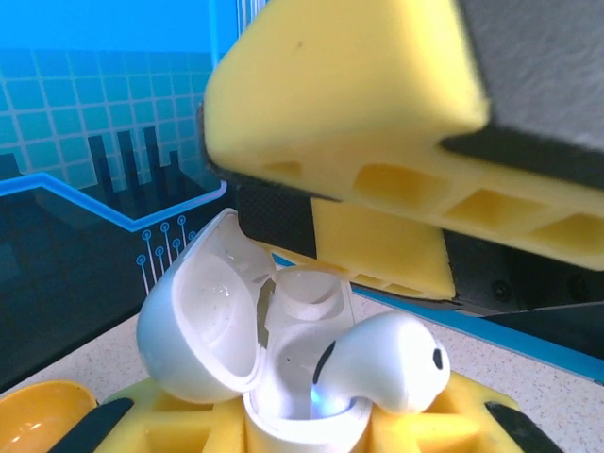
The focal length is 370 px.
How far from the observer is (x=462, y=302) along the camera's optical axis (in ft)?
0.321

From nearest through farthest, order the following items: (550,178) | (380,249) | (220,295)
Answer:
(550,178), (220,295), (380,249)

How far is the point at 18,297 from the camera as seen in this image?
18.27 inches

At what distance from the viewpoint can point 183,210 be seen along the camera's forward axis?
0.662 m

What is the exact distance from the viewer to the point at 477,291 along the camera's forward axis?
0.099 metres

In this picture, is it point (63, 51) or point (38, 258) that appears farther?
point (38, 258)

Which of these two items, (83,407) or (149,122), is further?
(149,122)

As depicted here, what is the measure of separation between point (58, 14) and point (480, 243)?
53.6cm

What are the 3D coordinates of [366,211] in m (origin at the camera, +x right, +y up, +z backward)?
(0.018, 0.004, -0.101)

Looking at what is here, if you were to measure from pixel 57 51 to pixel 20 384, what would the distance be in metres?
0.427

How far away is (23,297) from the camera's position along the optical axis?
46.9 centimetres

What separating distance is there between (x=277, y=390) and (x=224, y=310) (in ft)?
0.051

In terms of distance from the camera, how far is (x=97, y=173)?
51.5 centimetres

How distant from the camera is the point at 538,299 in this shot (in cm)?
9.6

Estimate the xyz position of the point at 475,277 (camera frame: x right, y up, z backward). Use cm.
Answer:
(4.7, -1.4, -10.0)

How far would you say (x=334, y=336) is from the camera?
0.075m

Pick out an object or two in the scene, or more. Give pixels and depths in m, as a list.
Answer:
- charging case [269, 359]: 0.064 m

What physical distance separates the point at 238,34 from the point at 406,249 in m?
0.678
